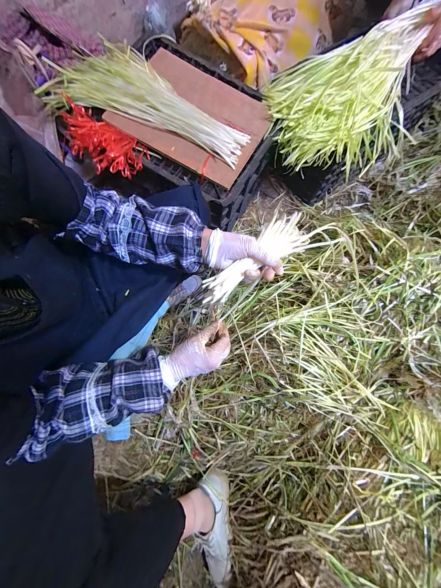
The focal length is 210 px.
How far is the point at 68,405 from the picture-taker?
31.9 centimetres

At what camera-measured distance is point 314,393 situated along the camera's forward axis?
519 millimetres

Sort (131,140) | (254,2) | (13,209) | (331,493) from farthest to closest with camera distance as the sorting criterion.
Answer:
(254,2) → (131,140) → (331,493) → (13,209)

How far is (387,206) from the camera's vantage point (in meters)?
0.82

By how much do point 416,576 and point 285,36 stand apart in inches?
61.10

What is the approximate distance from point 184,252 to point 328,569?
0.67 metres

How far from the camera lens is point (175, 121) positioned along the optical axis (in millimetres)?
535

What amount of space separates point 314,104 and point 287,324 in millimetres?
577

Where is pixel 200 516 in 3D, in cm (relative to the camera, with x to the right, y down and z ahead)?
(-5.0, 54.4, 52.5)

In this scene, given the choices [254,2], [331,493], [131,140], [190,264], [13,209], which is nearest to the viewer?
[13,209]

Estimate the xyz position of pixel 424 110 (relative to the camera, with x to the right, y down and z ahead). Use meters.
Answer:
(0.713, -0.642, 0.746)

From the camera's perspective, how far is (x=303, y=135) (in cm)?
58.2

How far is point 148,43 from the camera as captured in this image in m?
0.61

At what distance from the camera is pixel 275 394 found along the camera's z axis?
0.53 metres

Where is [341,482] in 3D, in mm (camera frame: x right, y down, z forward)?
(280, 439, 501)

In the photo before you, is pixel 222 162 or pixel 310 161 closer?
pixel 222 162

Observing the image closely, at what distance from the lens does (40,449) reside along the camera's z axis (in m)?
0.29

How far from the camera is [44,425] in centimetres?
29.9

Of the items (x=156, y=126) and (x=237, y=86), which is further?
(x=237, y=86)

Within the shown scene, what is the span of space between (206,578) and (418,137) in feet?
5.53

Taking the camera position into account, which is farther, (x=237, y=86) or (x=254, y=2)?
(x=254, y=2)

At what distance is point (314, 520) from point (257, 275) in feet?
1.85

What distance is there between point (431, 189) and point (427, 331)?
563 mm
